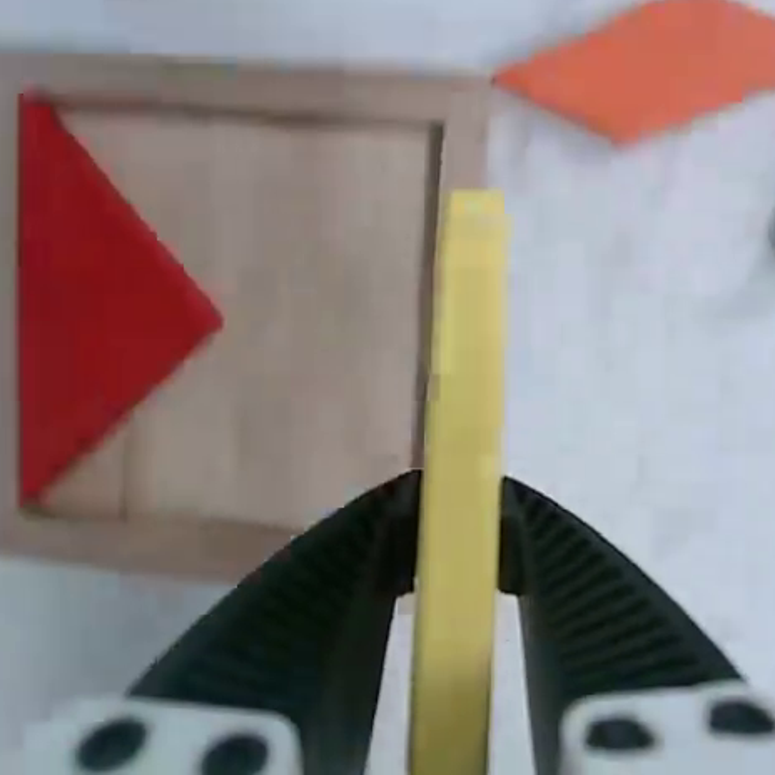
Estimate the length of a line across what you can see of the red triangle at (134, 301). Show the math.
Real size: about 4.7 cm
Edge pixels: (17, 301), (211, 301)
Apparent size = 211 - 17 = 194 px
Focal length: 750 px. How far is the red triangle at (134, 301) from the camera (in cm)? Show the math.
Distance from the camera = focal length * real size / apparent size = 750 * 4.7 / 194 = 18.2 cm
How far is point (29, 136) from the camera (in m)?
0.174
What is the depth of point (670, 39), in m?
0.164
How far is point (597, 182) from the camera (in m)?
0.173
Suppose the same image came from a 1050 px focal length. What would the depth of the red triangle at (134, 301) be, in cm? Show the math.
Distance from the camera = focal length * real size / apparent size = 1050 * 4.7 / 194 = 25.4 cm
